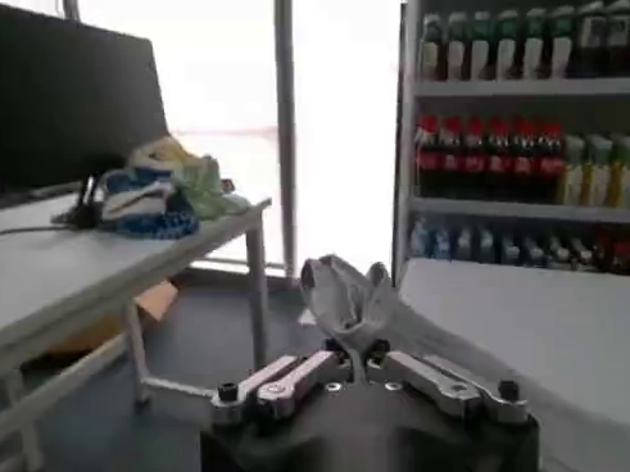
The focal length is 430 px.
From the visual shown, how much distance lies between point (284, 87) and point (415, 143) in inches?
35.16

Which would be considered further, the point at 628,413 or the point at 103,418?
the point at 103,418

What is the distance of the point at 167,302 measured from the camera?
6.775 ft

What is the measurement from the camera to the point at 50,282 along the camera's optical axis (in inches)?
23.54

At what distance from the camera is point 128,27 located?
7.330 feet

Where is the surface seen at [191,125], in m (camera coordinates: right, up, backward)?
(-0.658, 0.594, -2.295)

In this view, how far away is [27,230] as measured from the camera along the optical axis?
83.9 centimetres

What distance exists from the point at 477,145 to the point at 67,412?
5.388 ft

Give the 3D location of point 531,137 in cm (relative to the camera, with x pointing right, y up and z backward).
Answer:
(65.4, 29.6, -125.2)

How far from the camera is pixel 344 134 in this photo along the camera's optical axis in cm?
204.3

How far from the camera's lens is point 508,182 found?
1301 millimetres

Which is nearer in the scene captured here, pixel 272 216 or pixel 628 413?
pixel 628 413

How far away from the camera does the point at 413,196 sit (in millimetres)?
1395

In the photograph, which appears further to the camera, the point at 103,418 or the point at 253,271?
the point at 103,418

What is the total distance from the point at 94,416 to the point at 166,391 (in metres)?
0.256

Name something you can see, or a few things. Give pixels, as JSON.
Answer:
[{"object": "grey cloth", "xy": [352, 307]}]

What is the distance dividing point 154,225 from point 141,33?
184.1 cm

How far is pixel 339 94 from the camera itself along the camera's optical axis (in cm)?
200.3
